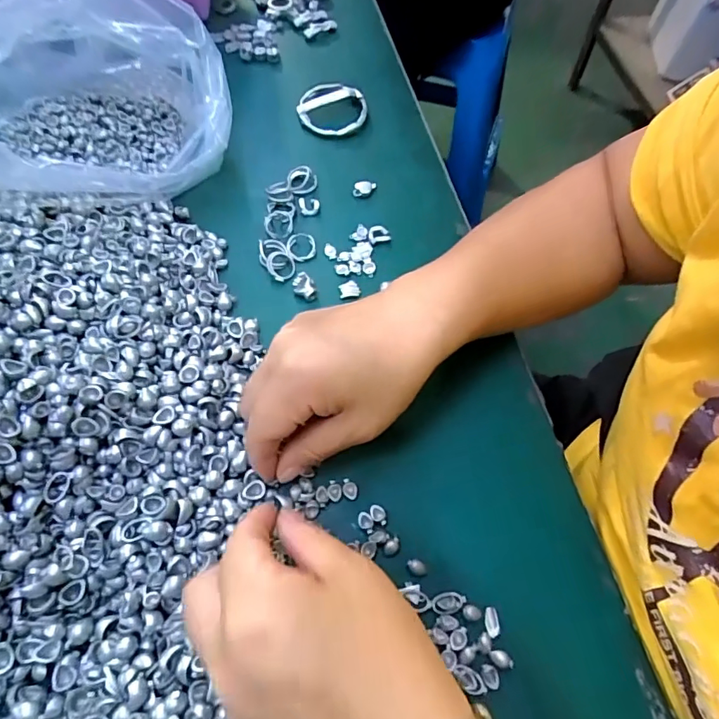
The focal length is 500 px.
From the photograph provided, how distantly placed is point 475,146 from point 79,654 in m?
1.121

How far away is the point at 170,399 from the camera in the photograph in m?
0.282

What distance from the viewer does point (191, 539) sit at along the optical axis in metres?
0.256

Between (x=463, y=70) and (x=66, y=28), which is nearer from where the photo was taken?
(x=66, y=28)

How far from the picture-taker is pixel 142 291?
311 millimetres

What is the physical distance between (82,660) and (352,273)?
10.44 inches

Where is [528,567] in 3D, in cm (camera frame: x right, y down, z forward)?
(8.9, 10.9, 26.1)

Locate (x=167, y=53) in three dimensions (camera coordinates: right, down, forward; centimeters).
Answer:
(-14.4, -22.9, 37.3)

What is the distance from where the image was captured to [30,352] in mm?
272

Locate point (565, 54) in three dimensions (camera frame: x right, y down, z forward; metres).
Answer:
(0.592, -0.876, 1.426)

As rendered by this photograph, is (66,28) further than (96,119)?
No

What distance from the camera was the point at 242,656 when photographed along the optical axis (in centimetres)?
16.1

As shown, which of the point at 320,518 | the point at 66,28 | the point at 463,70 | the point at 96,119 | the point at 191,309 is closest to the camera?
the point at 320,518

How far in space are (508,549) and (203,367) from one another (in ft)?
0.659

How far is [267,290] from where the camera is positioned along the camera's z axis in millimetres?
344

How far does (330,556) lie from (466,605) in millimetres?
91

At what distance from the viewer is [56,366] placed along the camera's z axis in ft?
0.899

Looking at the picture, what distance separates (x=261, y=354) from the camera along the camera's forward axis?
31.8 cm

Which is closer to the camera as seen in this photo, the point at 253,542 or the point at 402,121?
the point at 253,542

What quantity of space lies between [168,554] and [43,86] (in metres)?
0.390

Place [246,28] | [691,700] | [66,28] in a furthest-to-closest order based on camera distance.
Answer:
[246,28] → [66,28] → [691,700]

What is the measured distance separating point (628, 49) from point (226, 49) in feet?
4.056

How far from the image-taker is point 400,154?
411 mm
